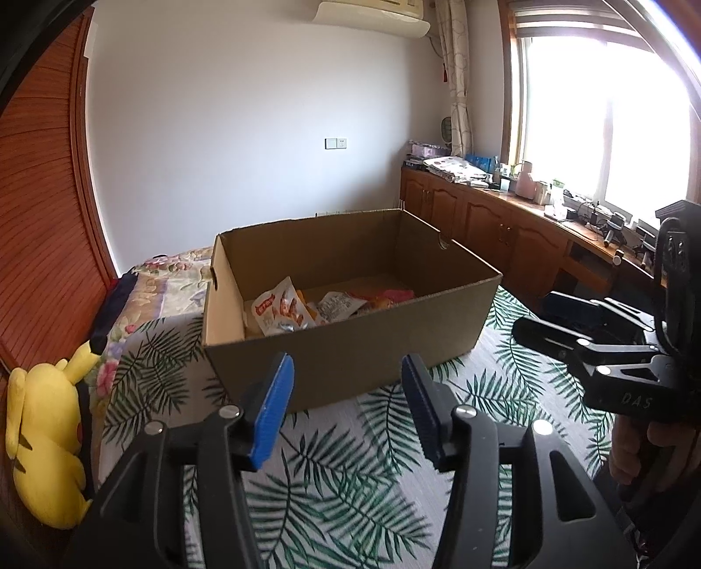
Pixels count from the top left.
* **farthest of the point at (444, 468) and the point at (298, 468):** The point at (298, 468)
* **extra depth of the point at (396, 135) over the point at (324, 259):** 1.50 m
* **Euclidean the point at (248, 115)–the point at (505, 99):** 1.81 m
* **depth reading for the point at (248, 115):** 1.49 m
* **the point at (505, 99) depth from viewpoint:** 1.28 m
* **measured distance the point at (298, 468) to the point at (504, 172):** 1.94 m
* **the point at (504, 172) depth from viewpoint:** 1.48 m
